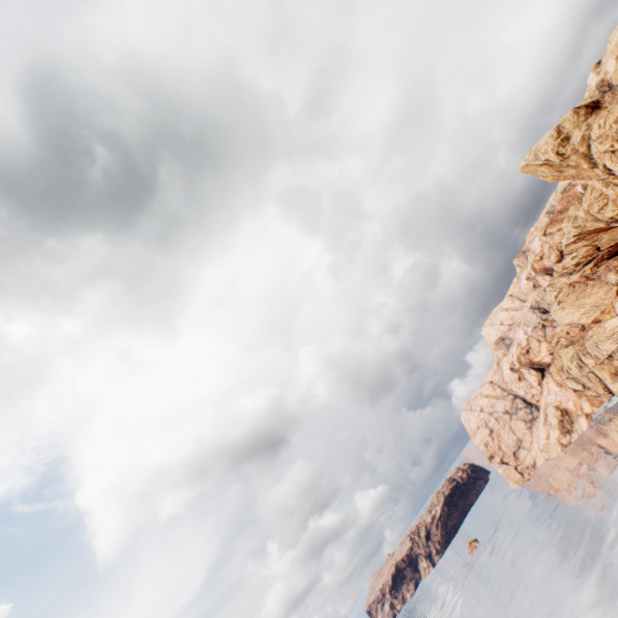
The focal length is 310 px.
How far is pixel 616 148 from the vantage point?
152 feet

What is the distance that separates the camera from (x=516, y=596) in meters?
65.9

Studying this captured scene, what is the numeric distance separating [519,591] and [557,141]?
9032cm

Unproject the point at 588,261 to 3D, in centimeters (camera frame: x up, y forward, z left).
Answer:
(1225, 7919, -7164)

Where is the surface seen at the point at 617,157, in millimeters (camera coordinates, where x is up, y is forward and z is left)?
(22772, 46562, -46490)

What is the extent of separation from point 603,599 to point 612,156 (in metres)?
65.4

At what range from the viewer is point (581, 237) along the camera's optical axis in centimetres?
7525

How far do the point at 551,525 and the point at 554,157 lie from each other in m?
79.5

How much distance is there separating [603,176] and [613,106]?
34.1ft

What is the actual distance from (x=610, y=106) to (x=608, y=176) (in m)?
10.6

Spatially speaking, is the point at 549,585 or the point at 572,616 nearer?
the point at 572,616

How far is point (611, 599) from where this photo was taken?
43.5 meters

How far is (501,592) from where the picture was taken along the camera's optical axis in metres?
72.6

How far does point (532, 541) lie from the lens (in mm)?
74812

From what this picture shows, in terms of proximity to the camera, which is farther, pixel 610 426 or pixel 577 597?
pixel 610 426

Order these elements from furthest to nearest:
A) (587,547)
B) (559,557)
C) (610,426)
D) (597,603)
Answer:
1. (610,426)
2. (559,557)
3. (587,547)
4. (597,603)

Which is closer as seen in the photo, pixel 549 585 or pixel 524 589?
pixel 549 585

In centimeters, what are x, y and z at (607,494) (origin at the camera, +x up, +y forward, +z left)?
(-3581, 5953, -5758)

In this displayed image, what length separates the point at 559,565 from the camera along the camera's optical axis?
194 ft

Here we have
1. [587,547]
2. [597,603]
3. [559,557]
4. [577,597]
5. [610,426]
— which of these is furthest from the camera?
[610,426]

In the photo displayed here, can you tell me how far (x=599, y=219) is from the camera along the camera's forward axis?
2719 inches

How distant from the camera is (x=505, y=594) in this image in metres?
70.4

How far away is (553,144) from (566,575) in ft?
253
